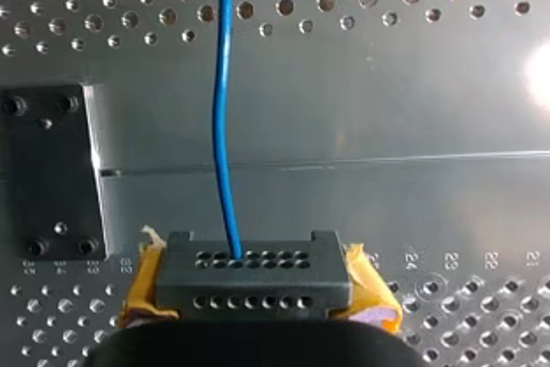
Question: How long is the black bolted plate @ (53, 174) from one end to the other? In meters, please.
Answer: 0.098

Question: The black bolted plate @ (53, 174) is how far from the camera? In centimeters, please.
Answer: 29.6

